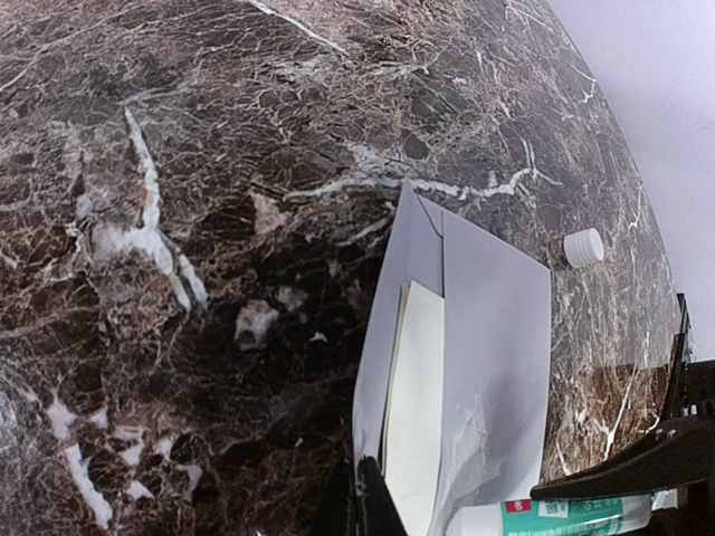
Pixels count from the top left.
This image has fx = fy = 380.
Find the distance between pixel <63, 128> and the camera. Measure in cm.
9.3 cm
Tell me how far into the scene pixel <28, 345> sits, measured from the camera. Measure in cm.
7.8 cm
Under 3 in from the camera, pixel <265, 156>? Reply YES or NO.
NO
